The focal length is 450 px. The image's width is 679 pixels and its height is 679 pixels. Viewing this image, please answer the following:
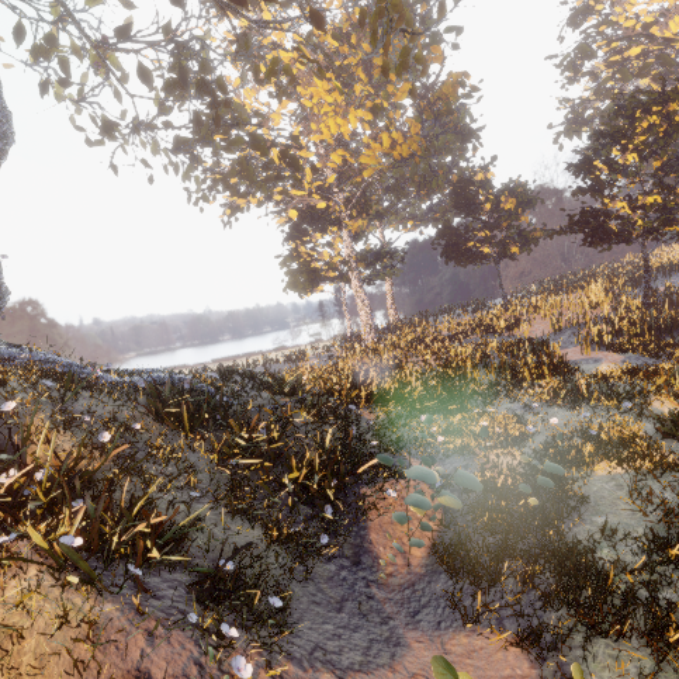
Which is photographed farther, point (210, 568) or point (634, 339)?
point (634, 339)

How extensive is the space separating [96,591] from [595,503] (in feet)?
30.1

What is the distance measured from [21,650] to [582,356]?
73.4 feet

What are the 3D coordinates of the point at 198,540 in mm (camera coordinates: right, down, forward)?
(-2300, 3302, 7309)

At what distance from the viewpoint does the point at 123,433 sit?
955 cm

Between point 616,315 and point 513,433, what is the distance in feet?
50.9

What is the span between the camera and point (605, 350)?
70.4ft

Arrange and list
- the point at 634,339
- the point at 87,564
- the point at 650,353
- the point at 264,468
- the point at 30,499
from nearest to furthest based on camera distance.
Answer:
the point at 87,564 → the point at 30,499 → the point at 264,468 → the point at 650,353 → the point at 634,339

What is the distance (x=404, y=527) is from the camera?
9.67m

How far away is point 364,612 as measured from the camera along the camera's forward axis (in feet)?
24.8

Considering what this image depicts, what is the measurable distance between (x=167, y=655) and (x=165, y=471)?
3.92 metres

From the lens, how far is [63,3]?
52.2 feet

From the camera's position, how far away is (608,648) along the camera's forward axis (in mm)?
6288

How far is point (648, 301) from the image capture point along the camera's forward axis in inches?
999

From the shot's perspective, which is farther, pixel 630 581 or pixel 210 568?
pixel 630 581

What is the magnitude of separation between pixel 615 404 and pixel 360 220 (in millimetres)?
25469

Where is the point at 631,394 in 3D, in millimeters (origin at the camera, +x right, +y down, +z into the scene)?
(9690, 1833, 14878)

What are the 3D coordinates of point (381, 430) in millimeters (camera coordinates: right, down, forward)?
(1358, 2946, 14372)

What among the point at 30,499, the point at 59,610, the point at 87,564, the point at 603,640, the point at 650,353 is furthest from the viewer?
the point at 650,353

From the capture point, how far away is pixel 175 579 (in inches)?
252

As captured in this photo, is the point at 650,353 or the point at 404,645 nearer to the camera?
the point at 404,645

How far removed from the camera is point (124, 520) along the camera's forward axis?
6.65 metres

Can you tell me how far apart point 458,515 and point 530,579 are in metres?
2.07
